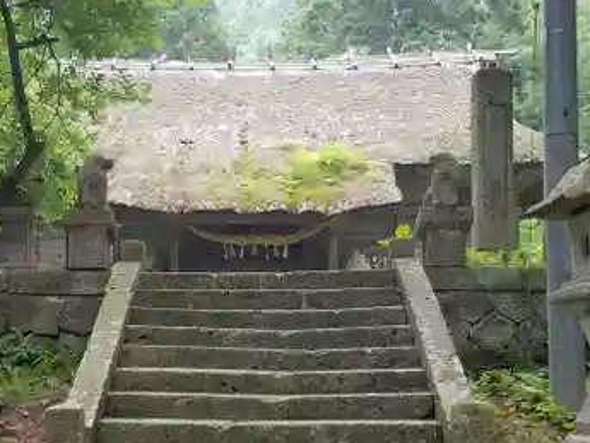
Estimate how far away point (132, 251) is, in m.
8.73
